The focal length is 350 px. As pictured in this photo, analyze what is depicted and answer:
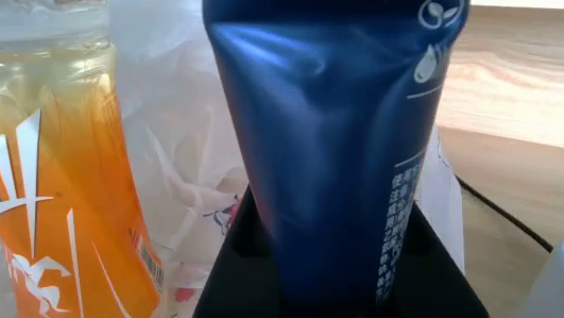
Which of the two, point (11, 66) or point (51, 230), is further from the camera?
point (51, 230)

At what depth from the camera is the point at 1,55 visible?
0.356 ft

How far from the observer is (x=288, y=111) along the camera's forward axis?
47 millimetres

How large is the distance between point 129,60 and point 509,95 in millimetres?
429

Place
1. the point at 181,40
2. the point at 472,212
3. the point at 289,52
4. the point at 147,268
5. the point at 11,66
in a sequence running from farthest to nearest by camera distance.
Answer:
the point at 472,212 > the point at 181,40 > the point at 147,268 > the point at 11,66 > the point at 289,52

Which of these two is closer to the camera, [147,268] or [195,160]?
[147,268]

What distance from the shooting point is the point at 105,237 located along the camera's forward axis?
0.511 feet

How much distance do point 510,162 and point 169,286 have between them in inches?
14.92

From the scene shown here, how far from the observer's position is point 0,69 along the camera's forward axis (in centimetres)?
11.0

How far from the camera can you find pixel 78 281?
0.501 feet

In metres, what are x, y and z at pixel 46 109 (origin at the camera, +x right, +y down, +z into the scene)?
(-0.080, -0.017, 0.121)

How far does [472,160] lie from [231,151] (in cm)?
27.6

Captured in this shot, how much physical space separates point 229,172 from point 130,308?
0.158 m

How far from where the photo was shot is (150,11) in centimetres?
21.9

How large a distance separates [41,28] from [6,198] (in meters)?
0.062

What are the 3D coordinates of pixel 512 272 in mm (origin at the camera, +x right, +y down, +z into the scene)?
(170, 84, 247)

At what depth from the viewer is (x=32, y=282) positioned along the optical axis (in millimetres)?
150

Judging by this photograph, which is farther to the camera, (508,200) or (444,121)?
(444,121)

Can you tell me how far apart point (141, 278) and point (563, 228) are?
0.333 m

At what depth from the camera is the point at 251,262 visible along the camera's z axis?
0.258 feet

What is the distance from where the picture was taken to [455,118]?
1.521 feet

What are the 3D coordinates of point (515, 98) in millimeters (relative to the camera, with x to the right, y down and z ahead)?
(290, -75, 419)

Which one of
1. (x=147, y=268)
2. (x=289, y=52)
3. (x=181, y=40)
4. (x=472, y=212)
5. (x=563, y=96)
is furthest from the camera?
(x=563, y=96)
